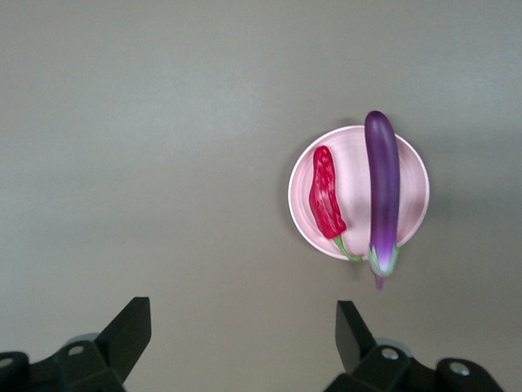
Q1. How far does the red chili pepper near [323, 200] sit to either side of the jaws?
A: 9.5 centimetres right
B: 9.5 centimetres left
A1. A

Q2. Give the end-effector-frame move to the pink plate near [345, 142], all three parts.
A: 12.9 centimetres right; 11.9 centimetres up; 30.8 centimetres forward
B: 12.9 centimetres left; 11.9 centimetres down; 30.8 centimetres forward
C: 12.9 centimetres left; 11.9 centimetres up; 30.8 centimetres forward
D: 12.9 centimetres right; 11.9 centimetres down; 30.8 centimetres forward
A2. A

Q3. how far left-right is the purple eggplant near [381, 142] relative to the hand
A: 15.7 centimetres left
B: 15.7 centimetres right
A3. B

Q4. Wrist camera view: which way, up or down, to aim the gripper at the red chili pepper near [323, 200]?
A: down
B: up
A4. B

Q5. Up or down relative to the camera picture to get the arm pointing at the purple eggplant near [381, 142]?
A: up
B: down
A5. A

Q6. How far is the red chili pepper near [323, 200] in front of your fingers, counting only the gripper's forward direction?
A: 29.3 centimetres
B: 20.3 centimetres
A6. A

